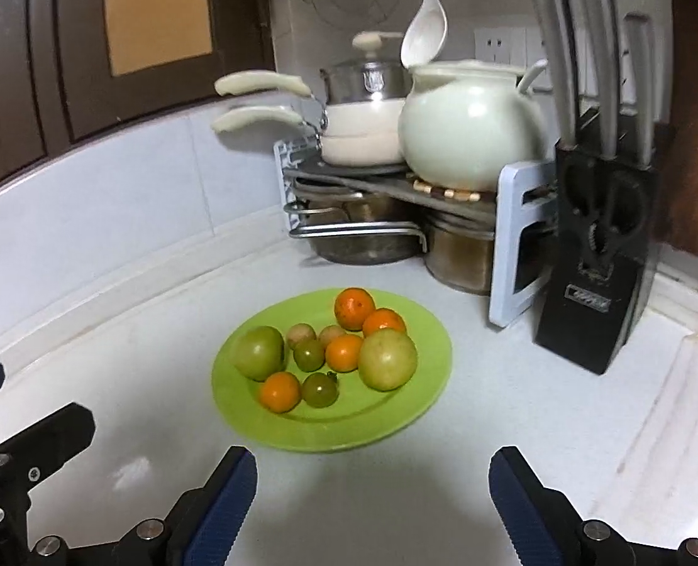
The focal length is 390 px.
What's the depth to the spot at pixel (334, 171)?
roughly 19.1 inches

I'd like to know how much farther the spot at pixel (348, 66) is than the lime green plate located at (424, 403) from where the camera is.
roughly 6.6 inches

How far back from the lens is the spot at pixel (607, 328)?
roughly 11.1 inches

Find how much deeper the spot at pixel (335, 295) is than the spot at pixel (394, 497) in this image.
roughly 8.1 inches

